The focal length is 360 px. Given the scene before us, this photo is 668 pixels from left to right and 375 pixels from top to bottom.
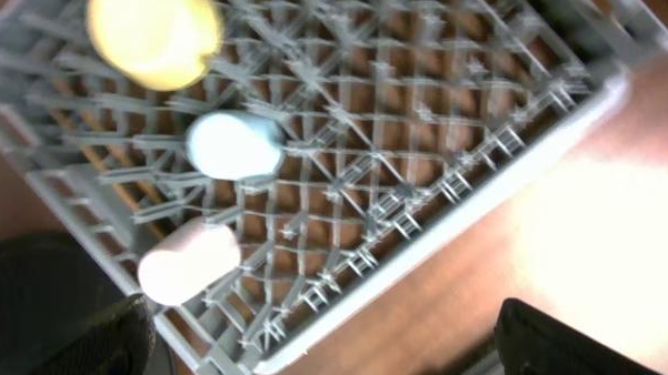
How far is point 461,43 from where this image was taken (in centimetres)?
36.7

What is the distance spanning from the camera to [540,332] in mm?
78

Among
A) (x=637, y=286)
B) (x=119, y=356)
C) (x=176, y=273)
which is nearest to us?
(x=119, y=356)

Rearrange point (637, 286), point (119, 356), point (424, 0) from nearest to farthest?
point (119, 356)
point (424, 0)
point (637, 286)

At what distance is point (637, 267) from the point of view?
0.39 m

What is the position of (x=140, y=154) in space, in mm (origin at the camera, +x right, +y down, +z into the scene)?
(-231, -39, 420)

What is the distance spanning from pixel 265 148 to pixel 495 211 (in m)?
0.26

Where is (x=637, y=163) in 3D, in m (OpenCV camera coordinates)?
(0.314, -0.025, 0.379)

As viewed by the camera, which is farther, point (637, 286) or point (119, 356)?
point (637, 286)

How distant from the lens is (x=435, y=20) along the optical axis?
14.56 inches

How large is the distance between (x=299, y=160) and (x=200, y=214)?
0.445 ft

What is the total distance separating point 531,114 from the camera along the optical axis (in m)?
0.37

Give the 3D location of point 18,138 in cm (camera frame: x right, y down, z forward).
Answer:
(-32.8, -5.1, 36.0)

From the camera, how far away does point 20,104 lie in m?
0.40

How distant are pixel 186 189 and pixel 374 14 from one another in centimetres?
28.5

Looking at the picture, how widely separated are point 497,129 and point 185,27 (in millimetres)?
318

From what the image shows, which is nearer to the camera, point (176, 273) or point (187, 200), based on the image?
point (176, 273)

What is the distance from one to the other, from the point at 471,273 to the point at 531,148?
15.0 cm

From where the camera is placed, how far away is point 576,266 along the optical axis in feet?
1.30

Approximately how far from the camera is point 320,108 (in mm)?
393

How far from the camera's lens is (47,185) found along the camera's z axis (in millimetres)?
346

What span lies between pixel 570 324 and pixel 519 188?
0.16m

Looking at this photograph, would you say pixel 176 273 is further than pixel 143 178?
No
